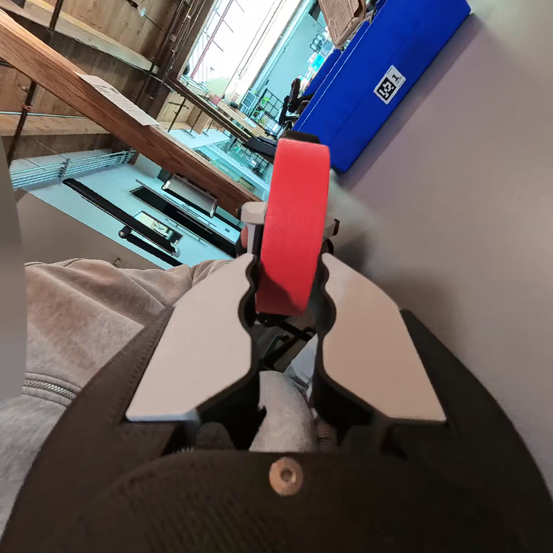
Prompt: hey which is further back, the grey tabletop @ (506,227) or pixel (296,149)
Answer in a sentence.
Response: That's the grey tabletop @ (506,227).

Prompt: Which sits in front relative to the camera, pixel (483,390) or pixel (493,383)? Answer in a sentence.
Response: Pixel (483,390) is closer.

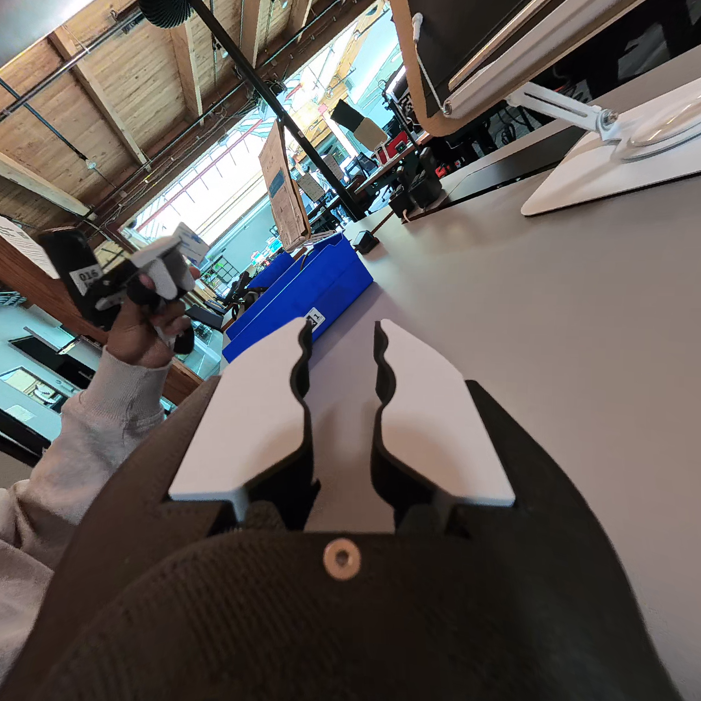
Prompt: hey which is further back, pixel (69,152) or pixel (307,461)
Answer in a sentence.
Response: That's pixel (69,152).

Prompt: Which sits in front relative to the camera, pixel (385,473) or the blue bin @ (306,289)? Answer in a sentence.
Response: Pixel (385,473) is closer.

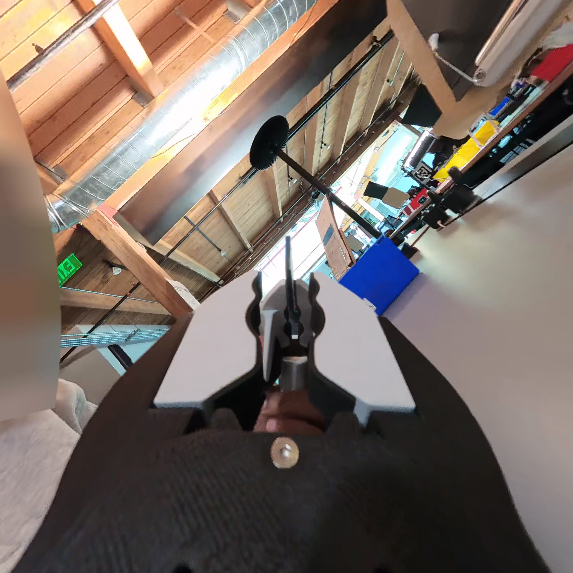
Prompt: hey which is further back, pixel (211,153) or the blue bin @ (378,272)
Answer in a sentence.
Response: That's pixel (211,153).

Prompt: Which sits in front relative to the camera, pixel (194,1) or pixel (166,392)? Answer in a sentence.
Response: Pixel (166,392) is closer.

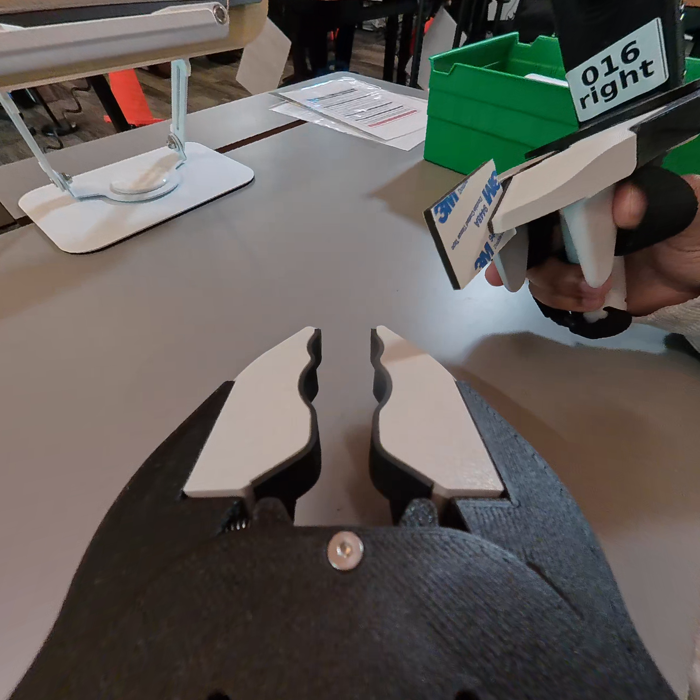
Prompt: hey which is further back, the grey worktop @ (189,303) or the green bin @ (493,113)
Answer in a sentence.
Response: That's the green bin.

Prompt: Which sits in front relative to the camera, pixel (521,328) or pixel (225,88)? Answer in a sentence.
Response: Pixel (521,328) is closer.

